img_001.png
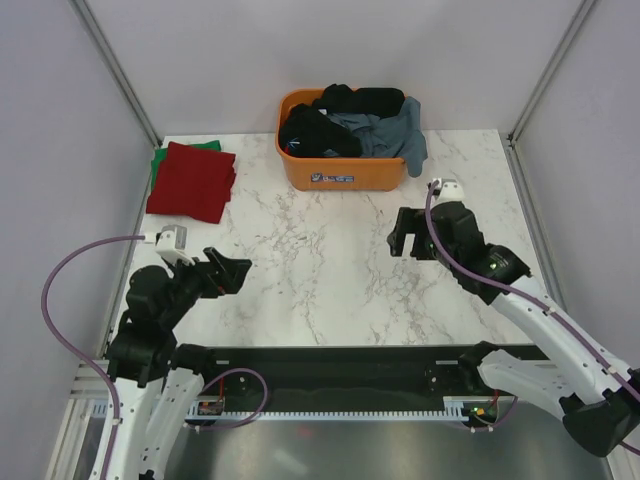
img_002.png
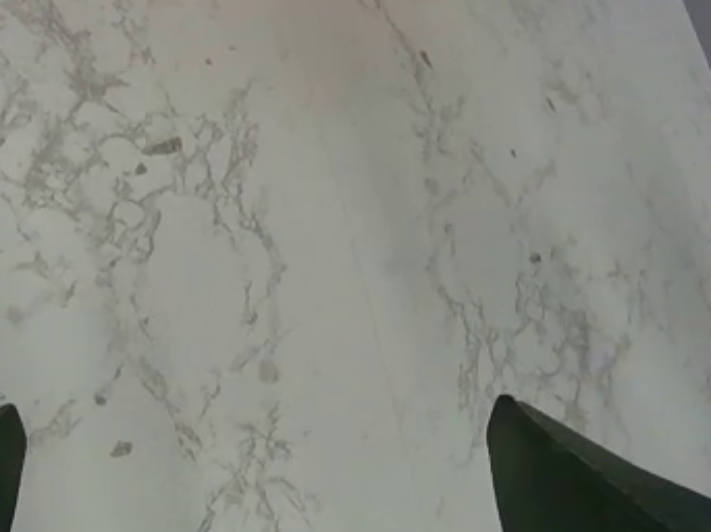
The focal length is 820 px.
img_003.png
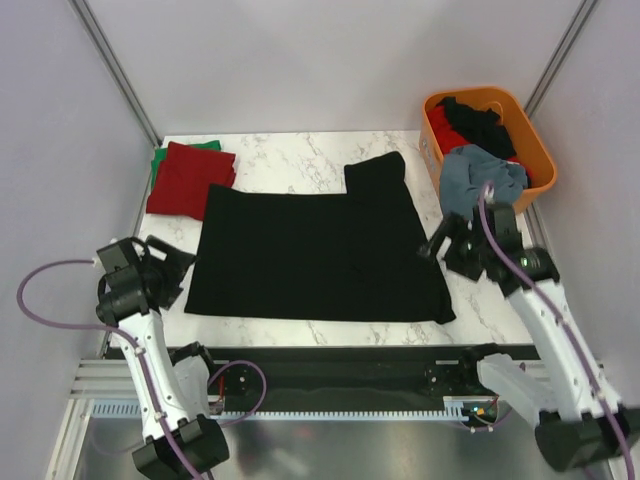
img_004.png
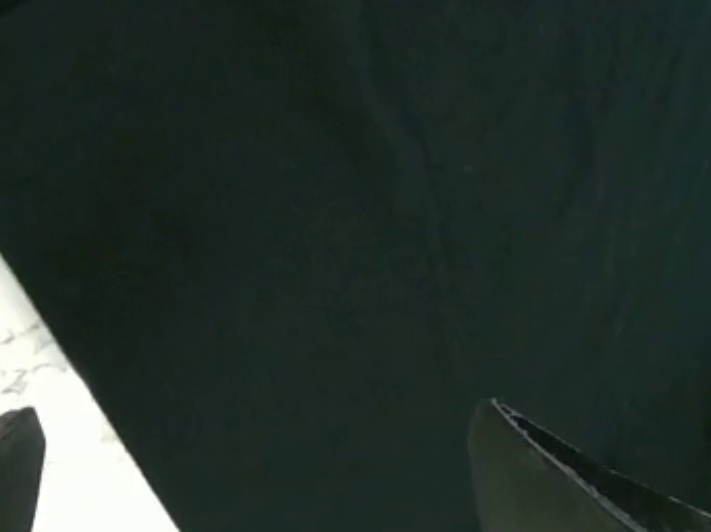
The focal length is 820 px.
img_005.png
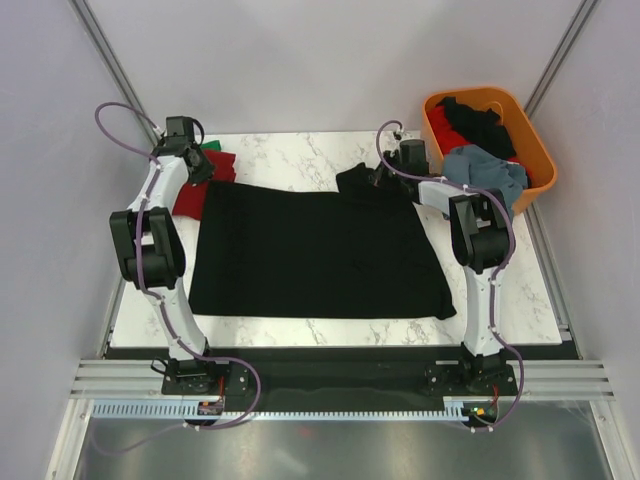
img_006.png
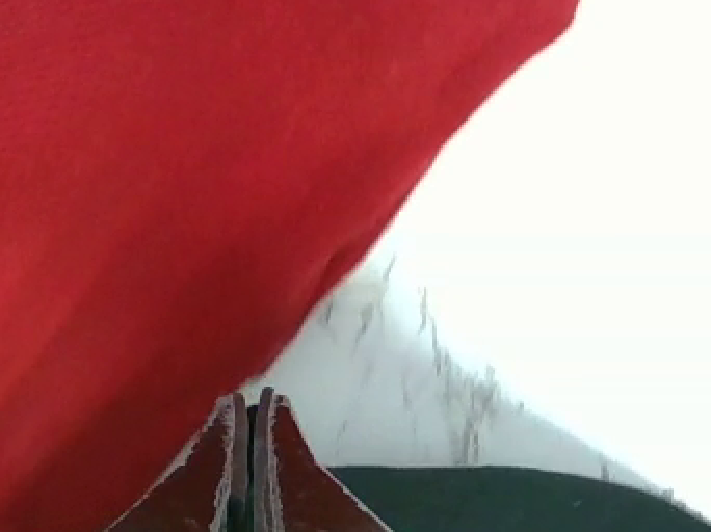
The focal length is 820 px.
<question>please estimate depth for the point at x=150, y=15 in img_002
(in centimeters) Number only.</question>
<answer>46.9</answer>
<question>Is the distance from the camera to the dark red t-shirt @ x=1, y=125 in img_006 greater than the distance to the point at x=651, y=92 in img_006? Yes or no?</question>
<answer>No.</answer>
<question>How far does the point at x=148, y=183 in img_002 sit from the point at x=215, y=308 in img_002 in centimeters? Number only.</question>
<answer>7.5</answer>
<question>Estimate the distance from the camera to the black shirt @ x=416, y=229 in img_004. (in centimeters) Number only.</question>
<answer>33.3</answer>
